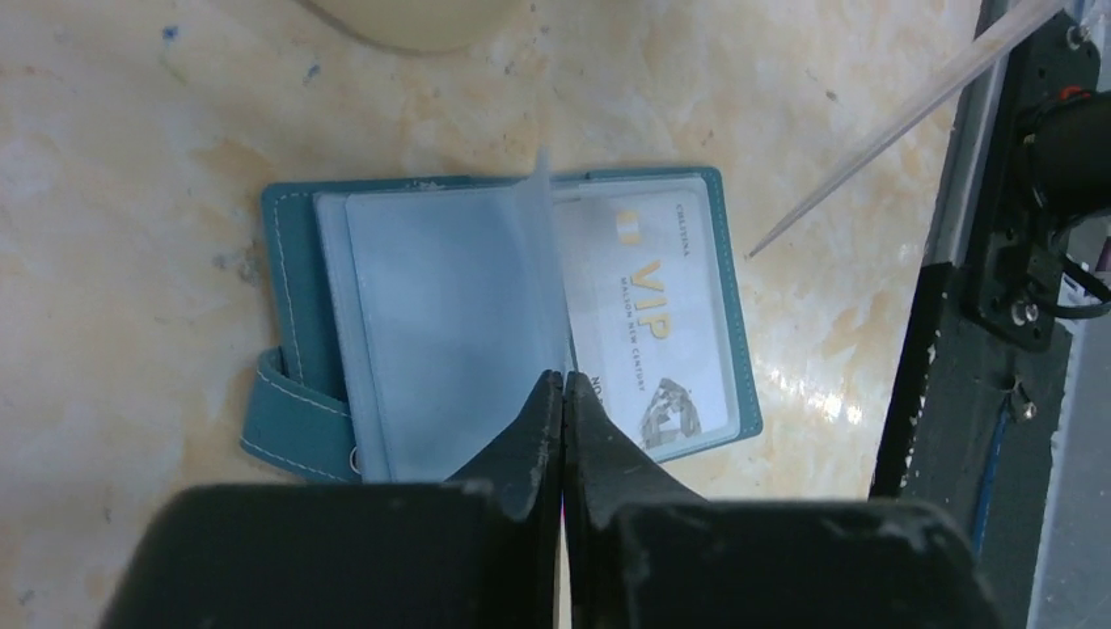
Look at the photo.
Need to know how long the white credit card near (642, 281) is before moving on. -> 9.4 cm.
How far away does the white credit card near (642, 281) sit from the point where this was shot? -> 19.2 cm.
